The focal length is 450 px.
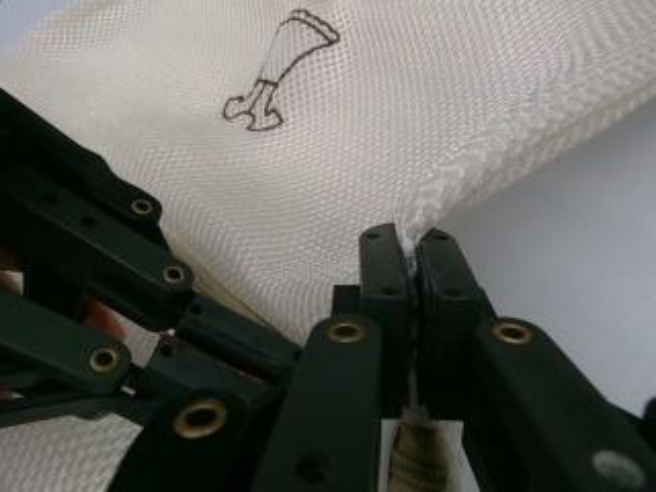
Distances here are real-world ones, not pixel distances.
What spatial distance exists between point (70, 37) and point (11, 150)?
236 mm

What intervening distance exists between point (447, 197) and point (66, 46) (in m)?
0.312

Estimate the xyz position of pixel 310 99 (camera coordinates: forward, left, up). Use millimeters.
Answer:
(220, 8, 72)

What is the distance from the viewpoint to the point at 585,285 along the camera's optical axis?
0.155 meters

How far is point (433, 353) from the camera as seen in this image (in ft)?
0.253

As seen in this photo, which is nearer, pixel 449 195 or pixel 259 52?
pixel 449 195

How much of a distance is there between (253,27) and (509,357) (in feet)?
0.839

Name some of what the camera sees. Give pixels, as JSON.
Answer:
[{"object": "mesh bag", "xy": [341, 124]}]

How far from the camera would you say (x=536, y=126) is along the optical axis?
0.371ft

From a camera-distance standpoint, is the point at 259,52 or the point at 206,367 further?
the point at 259,52

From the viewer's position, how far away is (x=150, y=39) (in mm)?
287

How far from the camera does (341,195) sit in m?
0.190

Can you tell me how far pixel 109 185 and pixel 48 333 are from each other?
0.126ft

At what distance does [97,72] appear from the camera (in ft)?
0.934

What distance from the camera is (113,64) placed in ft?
0.933

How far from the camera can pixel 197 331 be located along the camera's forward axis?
0.326ft

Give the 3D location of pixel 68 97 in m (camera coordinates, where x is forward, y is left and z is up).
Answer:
(0.278, 0.154, 0.089)

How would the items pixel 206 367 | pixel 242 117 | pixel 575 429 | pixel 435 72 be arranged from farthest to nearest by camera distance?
pixel 242 117 > pixel 435 72 > pixel 206 367 > pixel 575 429
